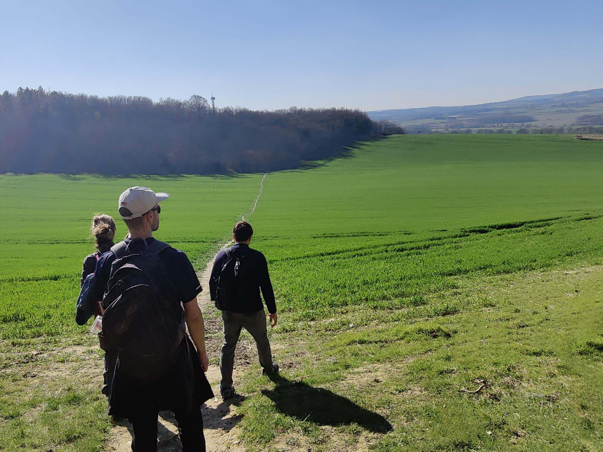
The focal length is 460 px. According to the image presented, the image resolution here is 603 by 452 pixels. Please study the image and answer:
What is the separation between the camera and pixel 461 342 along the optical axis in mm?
7835

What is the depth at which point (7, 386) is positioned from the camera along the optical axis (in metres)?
6.97

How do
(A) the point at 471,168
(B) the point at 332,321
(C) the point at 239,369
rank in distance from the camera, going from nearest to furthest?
(C) the point at 239,369 → (B) the point at 332,321 → (A) the point at 471,168

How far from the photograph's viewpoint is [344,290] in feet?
43.5

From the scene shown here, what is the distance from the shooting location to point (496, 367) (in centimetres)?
641

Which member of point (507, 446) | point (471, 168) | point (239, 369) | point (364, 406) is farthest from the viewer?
point (471, 168)

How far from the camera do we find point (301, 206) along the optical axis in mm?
42607

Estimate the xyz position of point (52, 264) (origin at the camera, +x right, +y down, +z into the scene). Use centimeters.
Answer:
(-1163, 179, 2015)

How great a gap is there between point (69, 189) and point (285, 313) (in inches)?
2305

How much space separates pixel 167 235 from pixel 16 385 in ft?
66.9

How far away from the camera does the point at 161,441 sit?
519 centimetres

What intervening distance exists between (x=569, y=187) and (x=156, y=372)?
5239 centimetres

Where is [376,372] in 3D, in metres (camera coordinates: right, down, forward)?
(1.04, 2.09, 6.70)

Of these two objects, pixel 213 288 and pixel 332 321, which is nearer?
pixel 213 288

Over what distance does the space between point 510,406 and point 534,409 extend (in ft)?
0.75

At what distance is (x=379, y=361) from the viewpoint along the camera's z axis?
722 cm

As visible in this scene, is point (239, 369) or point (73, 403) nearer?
point (73, 403)

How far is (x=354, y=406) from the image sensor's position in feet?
18.3

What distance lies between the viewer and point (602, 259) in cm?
1570

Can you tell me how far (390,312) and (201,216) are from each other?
28.0m

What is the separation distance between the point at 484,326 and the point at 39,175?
82714mm

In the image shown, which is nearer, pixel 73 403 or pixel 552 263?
pixel 73 403

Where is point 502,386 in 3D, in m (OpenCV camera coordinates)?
(2.39, 1.94, 5.87)
